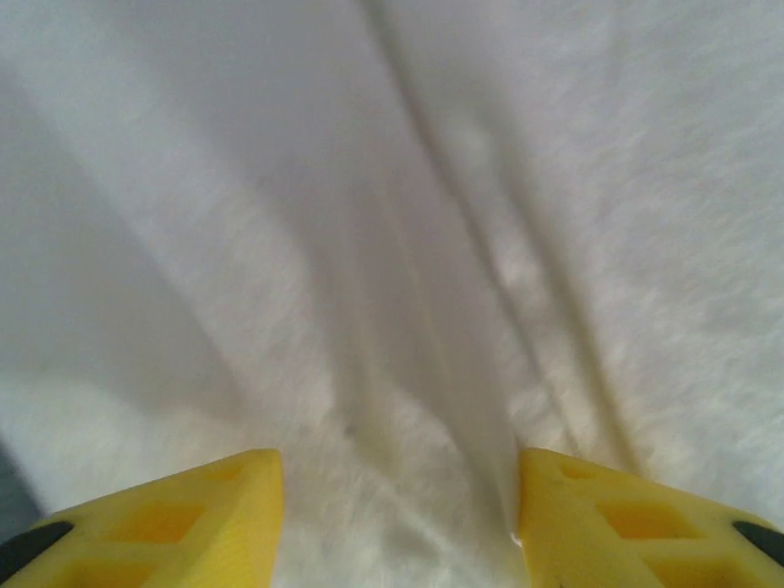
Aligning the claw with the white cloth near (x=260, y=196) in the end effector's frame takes 1.0 inches to the left and 2.0 inches up.
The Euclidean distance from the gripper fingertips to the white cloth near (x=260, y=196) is 2.3 inches.
